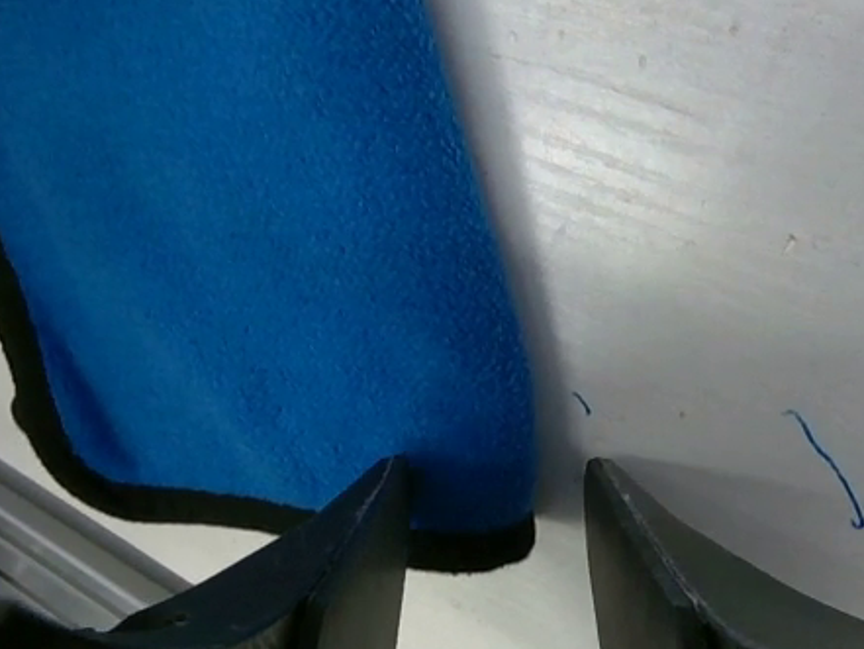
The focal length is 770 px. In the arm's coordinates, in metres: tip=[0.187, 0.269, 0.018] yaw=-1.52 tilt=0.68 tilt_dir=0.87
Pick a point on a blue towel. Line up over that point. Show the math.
Blue towel: pixel (181, 112)
Where the gripper would land: (500, 474)
Offset right in the image ≈ -0.063 m
Offset up in the image ≈ 0.065 m
Image right, in the arm's axes = (cos(yaw), sin(yaw)) = (cos(-1.52), sin(-1.52)) = (0.051, -0.999)
Image up, in the arm's axes = (-sin(yaw), cos(yaw)) = (0.999, 0.051)
Move = offset right × image right + offset up × image up = -0.063 × (0.051, -0.999) + 0.065 × (0.999, 0.051) = (0.062, 0.066) m
New position = tip + move = (0.187, 0.269) + (0.062, 0.066) = (0.249, 0.335) m
Length of the move = √(0.062² + 0.066²) = 0.091 m
Already lined up (within 0.02 m)? 0.091 ≥ 0.02, so no
